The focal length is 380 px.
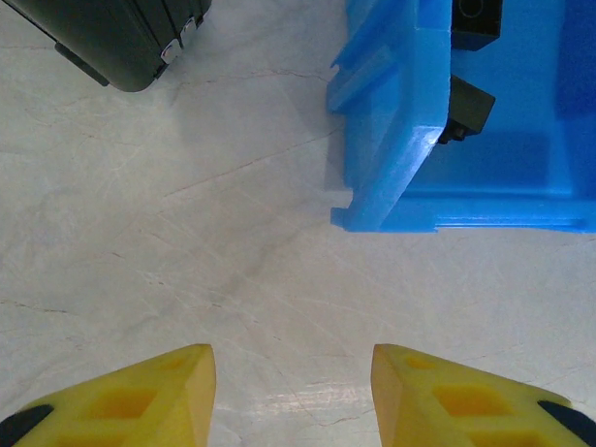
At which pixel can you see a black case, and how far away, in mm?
[121, 26], 123 mm

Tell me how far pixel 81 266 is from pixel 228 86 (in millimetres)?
122

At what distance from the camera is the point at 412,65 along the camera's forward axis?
0.101 m

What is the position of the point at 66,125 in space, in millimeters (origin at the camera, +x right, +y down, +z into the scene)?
(-118, -50, 190)

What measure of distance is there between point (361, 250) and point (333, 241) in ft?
0.057

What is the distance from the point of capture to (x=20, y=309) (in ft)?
0.637

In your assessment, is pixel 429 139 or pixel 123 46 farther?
pixel 123 46

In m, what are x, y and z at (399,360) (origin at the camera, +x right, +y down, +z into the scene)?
(0.021, 0.028, 0.080)

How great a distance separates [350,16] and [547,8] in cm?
11.9

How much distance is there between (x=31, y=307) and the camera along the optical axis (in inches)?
7.67

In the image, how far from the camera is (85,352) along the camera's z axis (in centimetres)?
20.1

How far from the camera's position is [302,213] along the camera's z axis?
0.212m

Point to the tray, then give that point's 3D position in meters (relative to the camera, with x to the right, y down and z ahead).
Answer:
(402,133), at (0.029, -0.025, 0.106)

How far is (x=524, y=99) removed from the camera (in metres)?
0.223

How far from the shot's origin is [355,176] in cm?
19.8

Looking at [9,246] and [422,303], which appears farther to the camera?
[422,303]

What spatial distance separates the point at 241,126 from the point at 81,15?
0.340 feet

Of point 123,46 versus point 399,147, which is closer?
point 399,147

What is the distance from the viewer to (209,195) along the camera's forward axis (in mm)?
204
